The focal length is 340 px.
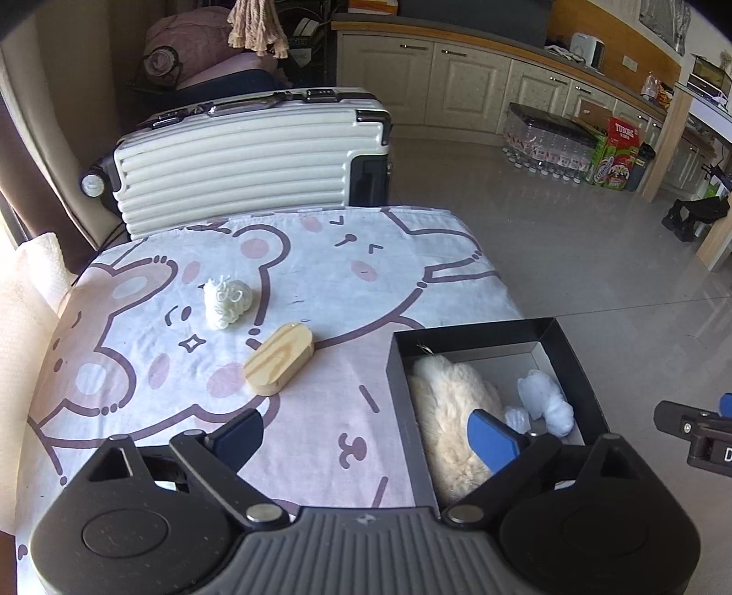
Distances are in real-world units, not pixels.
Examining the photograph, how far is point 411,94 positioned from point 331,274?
43.50 inches

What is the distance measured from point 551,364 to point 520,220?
0.736 meters

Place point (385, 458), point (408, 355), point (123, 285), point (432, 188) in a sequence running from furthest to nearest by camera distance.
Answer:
point (432, 188) → point (123, 285) → point (408, 355) → point (385, 458)

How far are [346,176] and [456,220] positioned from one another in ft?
0.684

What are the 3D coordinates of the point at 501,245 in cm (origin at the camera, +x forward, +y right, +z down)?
(83.7, 36.5, -23.5)

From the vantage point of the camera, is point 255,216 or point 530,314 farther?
point 530,314

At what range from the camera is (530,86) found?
1077 mm

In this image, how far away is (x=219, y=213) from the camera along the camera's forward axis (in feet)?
1.731

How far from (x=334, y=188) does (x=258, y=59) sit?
1.214 ft

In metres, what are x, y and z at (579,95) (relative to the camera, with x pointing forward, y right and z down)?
(1.088, 1.030, -1.139)

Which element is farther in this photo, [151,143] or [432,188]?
[432,188]

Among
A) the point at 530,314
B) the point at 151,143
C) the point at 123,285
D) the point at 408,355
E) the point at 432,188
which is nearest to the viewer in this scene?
the point at 408,355

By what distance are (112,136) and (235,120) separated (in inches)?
15.48

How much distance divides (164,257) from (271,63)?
0.698m

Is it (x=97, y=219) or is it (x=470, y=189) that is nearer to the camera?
(x=97, y=219)

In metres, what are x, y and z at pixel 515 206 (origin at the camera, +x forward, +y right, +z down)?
(0.988, 0.495, -0.418)

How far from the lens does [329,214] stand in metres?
0.545

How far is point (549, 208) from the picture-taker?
101.2 centimetres

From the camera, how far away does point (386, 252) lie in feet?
1.657

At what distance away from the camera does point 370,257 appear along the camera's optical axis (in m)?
0.495

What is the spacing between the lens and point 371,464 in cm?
31.1

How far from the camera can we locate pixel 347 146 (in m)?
0.484

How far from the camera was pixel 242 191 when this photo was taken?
0.507m
